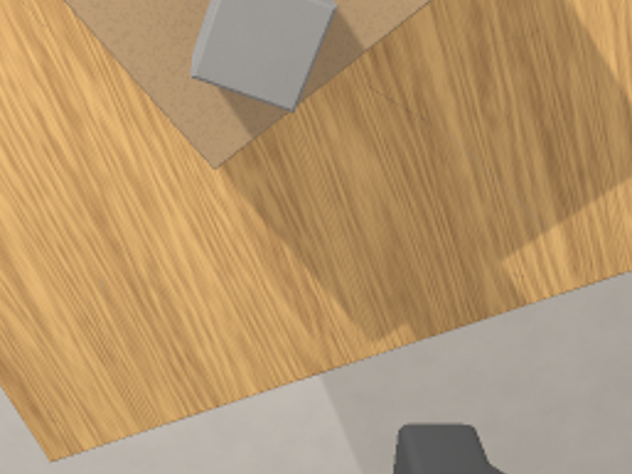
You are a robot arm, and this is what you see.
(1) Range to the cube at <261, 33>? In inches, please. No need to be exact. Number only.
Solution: 9
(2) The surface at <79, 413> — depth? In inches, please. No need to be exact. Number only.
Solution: 16
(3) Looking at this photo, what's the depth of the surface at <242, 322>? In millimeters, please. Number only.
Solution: 392
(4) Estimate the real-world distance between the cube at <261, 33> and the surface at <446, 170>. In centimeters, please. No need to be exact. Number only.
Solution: 16
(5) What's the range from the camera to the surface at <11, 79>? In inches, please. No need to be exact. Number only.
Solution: 13
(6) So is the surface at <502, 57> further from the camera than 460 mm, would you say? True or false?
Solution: False
